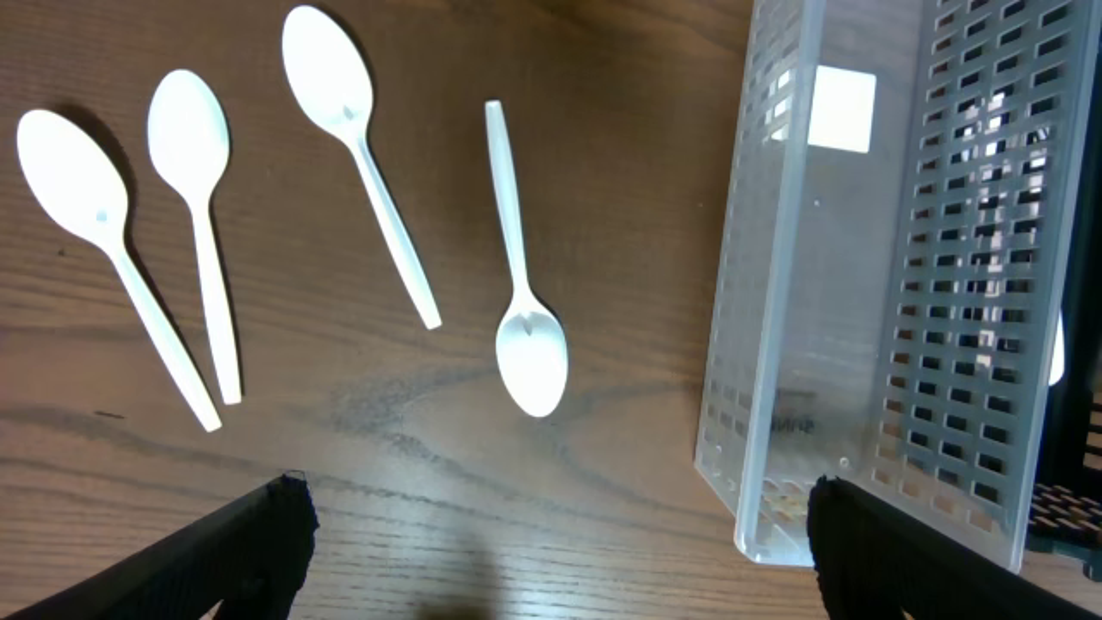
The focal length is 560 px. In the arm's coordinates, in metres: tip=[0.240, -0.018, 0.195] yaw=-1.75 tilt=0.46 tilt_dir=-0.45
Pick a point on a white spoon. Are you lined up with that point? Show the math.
White spoon: at (529, 333)
Spot straight below the gripper: (502, 369)
Gap right in the picture ≈ 0.015 m
Gap up in the picture ≈ 0.020 m
Picture right, in the arm's axes = (cos(yaw), sin(yaw)) = (cos(-1.75), sin(-1.75)) = (-0.178, -0.984)
Picture up, in the arm's axes = (-sin(yaw), cos(yaw)) = (0.984, -0.178)
Move = gap right * picture right + gap up * picture up = 0.015 * (-0.178, -0.984) + 0.020 * (0.984, -0.178) = (0.017, -0.018) m
Goal = tip + move = (0.240, -0.018) + (0.017, -0.018) = (0.257, -0.036) m
Distance to move = sqrt(0.017^2 + (-0.018)^2) = 0.025 m
Lined up (within 0.02 m)? 0.025 >= 0.02, so no
